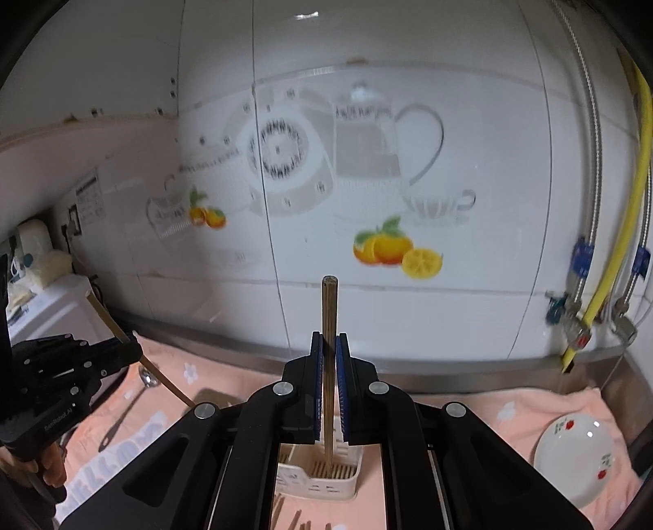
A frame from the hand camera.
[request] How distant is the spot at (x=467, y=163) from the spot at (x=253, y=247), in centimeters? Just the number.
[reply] 26
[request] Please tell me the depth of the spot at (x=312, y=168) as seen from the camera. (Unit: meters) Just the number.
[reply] 0.25
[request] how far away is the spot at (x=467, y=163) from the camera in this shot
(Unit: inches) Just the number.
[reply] 8
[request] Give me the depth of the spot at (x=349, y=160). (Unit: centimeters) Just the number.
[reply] 23
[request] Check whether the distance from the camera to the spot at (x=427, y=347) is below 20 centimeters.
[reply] nope
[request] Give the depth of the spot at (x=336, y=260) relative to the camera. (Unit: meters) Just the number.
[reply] 0.29
